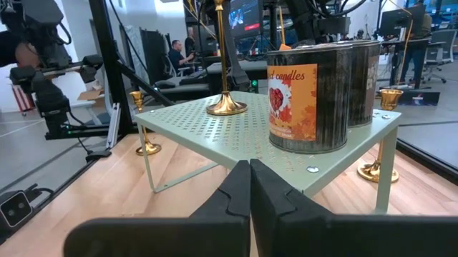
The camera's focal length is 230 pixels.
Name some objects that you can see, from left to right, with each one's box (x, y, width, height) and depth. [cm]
- gold candlestick: [130, 91, 32, 65]; 62.0 cm
- green perforated metal stand: [135, 91, 266, 121]; 25.0 cm
- gold candlestick: [357, 89, 46, 94]; 38.0 cm
- computer monitor: [379, 5, 46, 31]; 362.7 cm
- cardboard box: [398, 90, 42, 16]; 359.8 cm
- office chair: [422, 29, 35, 55]; 415.4 cm

